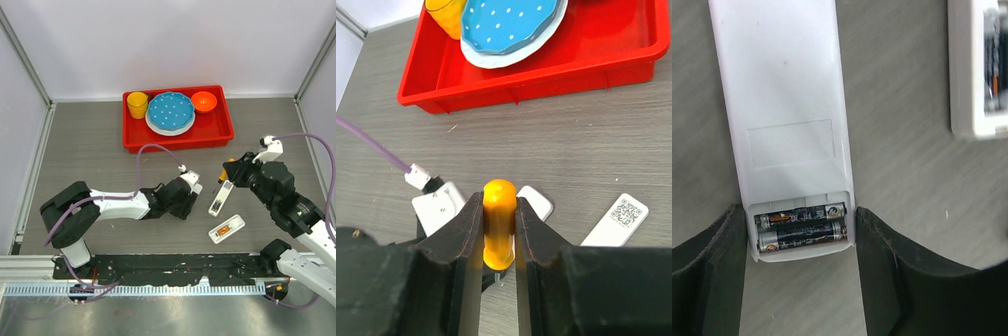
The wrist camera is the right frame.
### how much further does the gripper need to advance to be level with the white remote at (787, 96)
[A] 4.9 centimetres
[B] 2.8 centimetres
[B] 2.8 centimetres

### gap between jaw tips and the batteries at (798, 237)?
1.4 centimetres

